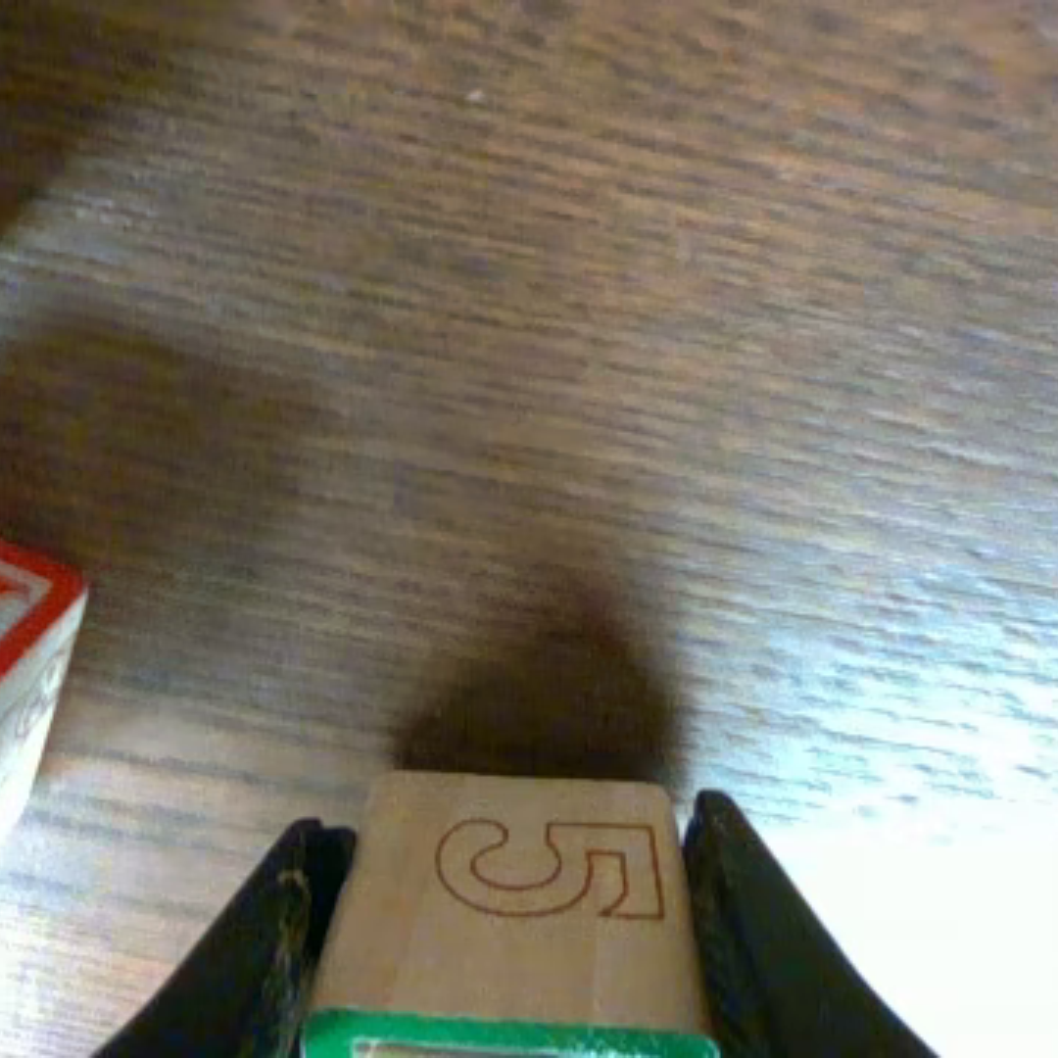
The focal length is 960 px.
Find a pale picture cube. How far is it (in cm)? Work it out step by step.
Position in the image: (509, 944)
Opposite edges: (336, 915), (689, 915)
Span in pixels = 689 - 336 = 353 px
Actual span ≈ 2.8 cm
Depth = focal length × actual span / span in pixels = 960 × 2.8 / 353 = 7.6 cm
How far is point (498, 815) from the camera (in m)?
0.086
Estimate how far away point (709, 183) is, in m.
0.079
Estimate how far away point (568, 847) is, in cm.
8.3
